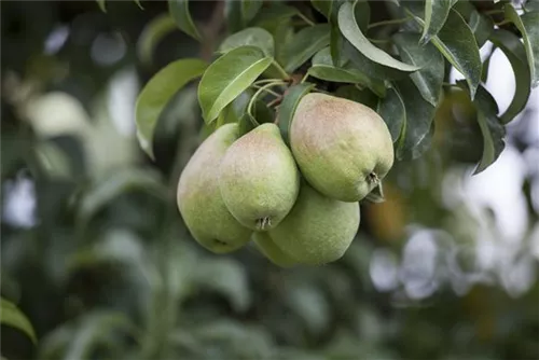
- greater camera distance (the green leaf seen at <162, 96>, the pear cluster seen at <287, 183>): green leaf
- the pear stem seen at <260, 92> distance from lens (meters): 0.96
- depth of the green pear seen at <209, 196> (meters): 0.92
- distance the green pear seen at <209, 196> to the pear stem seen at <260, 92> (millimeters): 83
